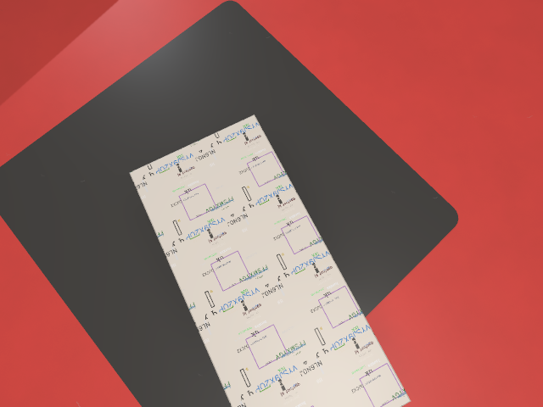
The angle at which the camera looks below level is 77 deg.
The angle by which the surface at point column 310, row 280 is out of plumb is 90 deg.
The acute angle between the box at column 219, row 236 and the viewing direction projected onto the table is 27 deg.
